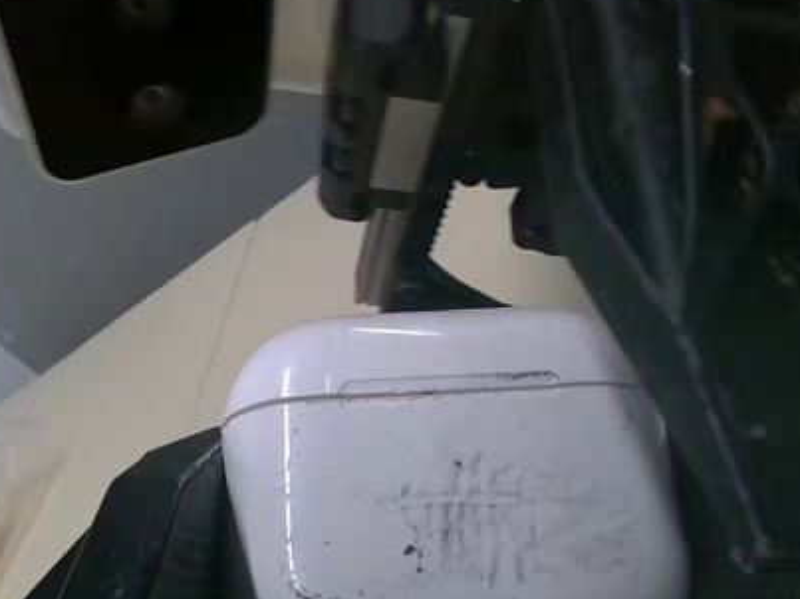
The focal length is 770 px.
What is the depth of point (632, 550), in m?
0.077
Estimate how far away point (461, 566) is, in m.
0.075
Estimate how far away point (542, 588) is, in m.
0.075
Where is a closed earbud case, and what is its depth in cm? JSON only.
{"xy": [453, 502], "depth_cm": 7.7}
